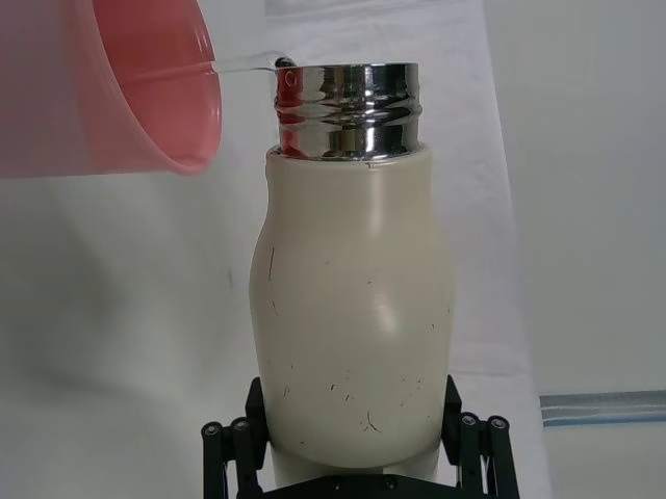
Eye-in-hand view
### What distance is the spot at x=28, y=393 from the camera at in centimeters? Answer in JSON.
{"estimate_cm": 15.3}

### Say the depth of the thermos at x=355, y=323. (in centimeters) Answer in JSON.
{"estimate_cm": 12.2}

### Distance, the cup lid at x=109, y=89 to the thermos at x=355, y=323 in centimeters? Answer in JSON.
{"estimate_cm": 8.6}

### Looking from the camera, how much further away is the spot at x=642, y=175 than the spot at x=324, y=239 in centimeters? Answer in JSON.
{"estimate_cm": 55.6}

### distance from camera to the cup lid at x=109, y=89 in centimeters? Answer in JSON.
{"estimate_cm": 8.9}

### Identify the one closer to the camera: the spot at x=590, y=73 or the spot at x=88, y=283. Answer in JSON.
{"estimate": "spot at x=88, y=283"}

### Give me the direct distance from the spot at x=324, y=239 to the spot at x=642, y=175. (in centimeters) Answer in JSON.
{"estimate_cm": 76.8}

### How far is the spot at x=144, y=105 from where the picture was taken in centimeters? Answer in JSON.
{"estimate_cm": 14.4}

